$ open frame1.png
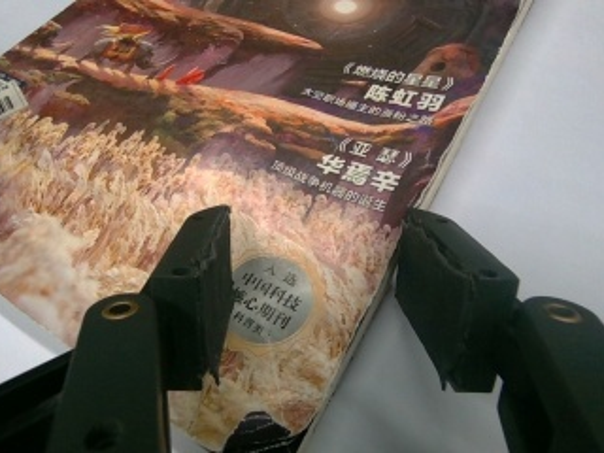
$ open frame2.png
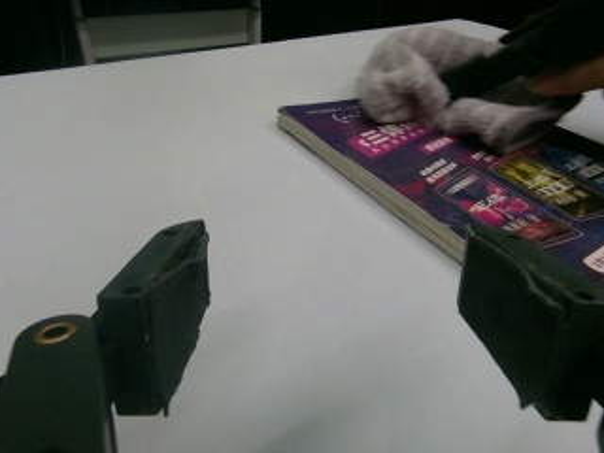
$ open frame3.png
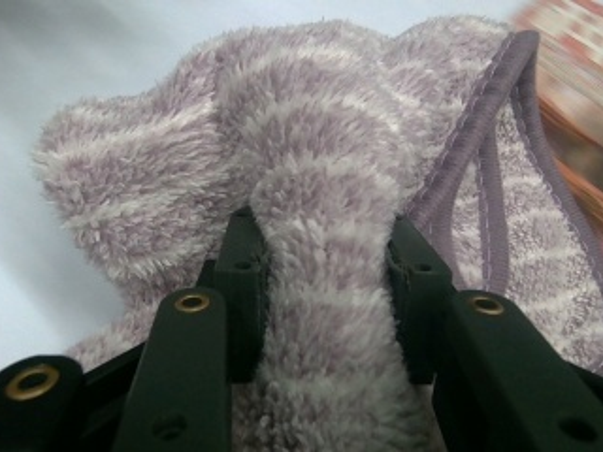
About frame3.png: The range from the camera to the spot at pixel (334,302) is 7.0 centimeters.
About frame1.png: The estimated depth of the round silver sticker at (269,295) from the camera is 9.3 centimeters.
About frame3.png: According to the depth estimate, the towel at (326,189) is 7.2 centimeters from the camera.
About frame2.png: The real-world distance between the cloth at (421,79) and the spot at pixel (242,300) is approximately 19.6 centimeters.
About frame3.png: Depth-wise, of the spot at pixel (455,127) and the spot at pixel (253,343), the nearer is the spot at pixel (253,343).
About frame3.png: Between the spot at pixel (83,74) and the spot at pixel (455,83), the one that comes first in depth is the spot at pixel (455,83).
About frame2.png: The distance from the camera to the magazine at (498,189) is 23.4 centimeters.
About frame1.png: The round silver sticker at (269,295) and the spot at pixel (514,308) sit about 4.9 centimeters from each other.
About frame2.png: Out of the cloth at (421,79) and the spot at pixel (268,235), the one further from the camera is the cloth at (421,79).
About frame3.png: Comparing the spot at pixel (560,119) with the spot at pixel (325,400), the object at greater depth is the spot at pixel (560,119).
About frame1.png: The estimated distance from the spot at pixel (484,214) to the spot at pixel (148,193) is 9.6 centimeters.
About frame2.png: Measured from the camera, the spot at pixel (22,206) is 20.4 centimeters away.
